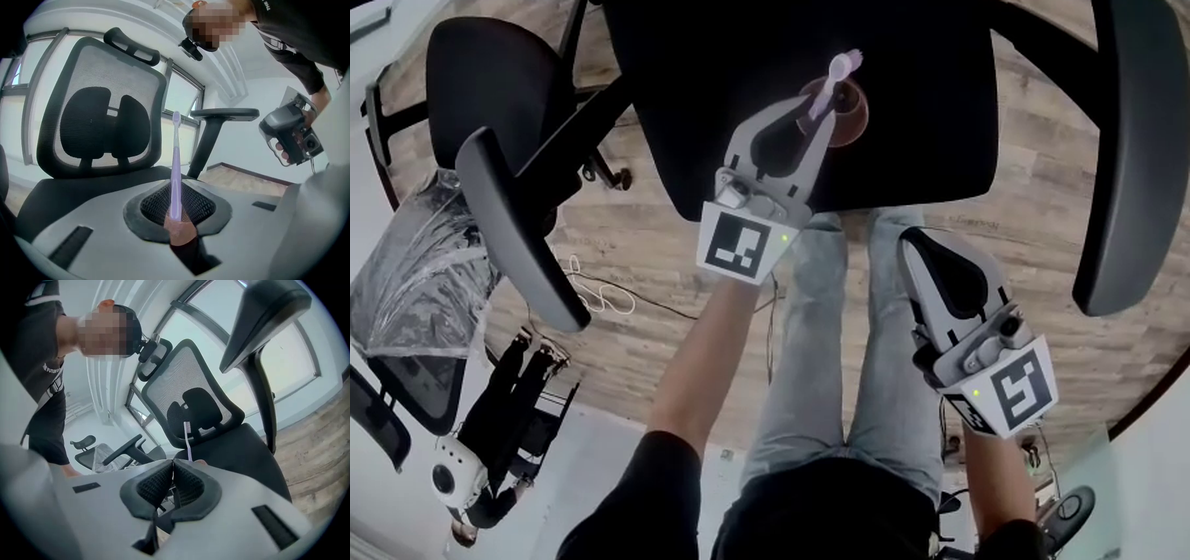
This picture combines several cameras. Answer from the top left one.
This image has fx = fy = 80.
1. I want to know how far pixel column 169, row 80 is from the camera. No need to be exact.
1.1 metres
2. how far is it pixel column 188, row 95 to pixel column 142, row 152
No need to be exact.
1.5 metres
3. Estimate the camera's range to pixel column 142, row 152. No need to be exact.
0.4 metres
4. camera to pixel column 179, row 80 distance pls
No need to be exact.
1.3 metres
5. Pixel column 245, row 123 to pixel column 204, row 174, how far? No need to be exact.
1.6 metres
